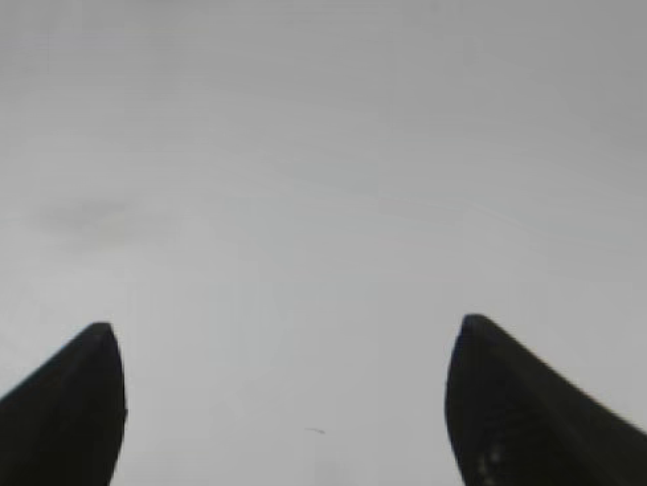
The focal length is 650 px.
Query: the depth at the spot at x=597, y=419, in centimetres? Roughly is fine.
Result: It's roughly 9 cm from the lens.
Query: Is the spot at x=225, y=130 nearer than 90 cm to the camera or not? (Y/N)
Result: Y
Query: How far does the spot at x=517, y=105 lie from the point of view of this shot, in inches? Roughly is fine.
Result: The spot at x=517, y=105 sits about 15 in away.
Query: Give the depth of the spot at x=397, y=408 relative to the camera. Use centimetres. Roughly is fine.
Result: It's 31 cm away.
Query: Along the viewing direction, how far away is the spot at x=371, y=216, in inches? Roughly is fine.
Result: About 14 in.
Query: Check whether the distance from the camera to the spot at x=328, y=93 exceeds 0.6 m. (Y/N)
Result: N
